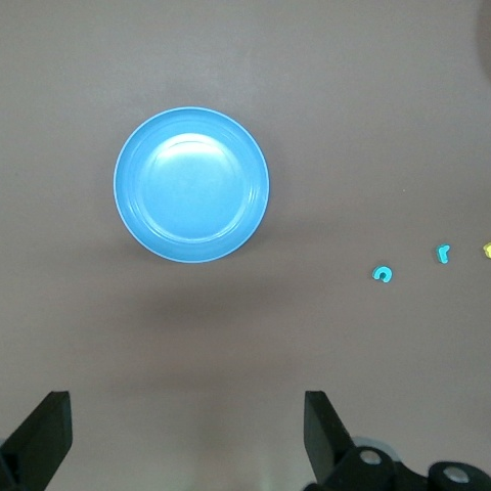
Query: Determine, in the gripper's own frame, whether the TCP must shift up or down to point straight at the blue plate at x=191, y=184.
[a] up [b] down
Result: [a]
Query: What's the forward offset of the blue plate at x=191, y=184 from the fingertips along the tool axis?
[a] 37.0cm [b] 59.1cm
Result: [a]
